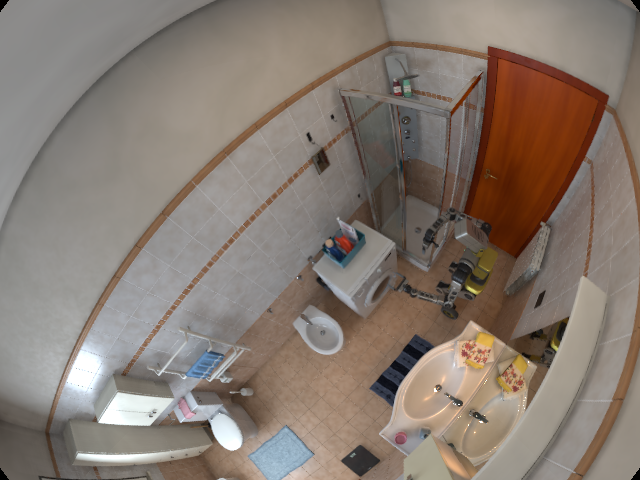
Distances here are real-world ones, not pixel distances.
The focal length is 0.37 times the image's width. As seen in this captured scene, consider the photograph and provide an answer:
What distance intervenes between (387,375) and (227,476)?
8.287 feet

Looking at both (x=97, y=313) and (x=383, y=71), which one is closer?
(x=97, y=313)

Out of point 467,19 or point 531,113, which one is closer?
point 467,19

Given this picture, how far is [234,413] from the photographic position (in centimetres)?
204.6

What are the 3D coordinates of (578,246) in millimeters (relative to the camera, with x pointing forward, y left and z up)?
(785, -1511, -38)

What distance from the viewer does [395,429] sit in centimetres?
119.8

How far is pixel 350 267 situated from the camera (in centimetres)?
192.1

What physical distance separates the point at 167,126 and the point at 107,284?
88.2 centimetres

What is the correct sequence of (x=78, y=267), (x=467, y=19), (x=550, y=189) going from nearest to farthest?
(x=78, y=267)
(x=467, y=19)
(x=550, y=189)

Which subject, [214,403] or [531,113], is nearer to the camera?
[531,113]

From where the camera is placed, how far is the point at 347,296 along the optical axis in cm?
182.1

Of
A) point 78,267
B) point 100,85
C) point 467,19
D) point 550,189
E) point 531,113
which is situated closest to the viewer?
point 100,85

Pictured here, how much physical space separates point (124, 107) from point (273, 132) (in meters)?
0.82

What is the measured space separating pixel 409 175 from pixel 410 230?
2.243ft

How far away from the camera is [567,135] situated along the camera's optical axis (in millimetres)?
864

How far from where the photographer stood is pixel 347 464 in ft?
5.39

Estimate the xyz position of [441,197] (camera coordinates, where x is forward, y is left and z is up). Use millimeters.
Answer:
(1511, -862, 301)

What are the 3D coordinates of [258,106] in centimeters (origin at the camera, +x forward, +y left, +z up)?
(109.1, 32.6, 70.9)

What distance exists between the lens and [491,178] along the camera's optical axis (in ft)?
5.77

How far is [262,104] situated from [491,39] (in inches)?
61.06

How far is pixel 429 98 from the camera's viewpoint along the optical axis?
1644 mm

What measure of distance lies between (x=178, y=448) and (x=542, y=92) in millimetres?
4509

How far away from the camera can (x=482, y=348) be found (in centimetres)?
123.2
